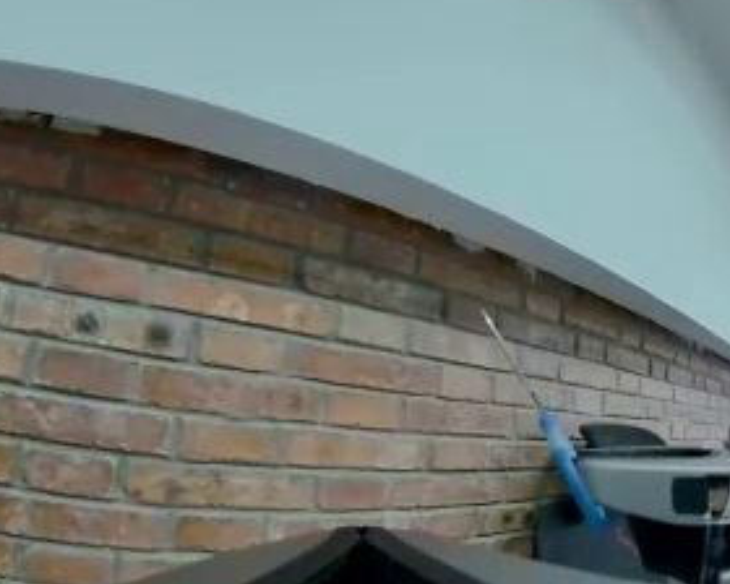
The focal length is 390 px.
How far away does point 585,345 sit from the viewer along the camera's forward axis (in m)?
0.786

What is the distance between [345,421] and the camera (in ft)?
1.690

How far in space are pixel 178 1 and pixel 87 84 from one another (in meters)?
0.138

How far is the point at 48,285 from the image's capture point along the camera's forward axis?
14.99 inches

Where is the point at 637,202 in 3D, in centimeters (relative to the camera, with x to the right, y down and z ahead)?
(56.8, -19.9, 73.3)

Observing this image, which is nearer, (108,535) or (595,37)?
(108,535)

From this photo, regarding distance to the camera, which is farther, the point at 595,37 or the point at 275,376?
the point at 595,37

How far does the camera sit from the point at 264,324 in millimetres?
489

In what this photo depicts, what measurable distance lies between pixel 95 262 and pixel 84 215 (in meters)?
0.060

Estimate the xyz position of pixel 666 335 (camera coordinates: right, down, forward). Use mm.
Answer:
(881, 108, 988)

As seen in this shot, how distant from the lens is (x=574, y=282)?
0.723 m

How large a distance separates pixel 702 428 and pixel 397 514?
1.269 meters

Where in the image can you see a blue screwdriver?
[569,449]

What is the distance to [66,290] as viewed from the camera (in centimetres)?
38.9

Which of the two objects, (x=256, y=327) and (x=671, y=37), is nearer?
(x=256, y=327)

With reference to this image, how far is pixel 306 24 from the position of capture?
1.411 feet

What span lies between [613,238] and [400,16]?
0.517 m

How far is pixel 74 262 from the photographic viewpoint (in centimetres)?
39.8
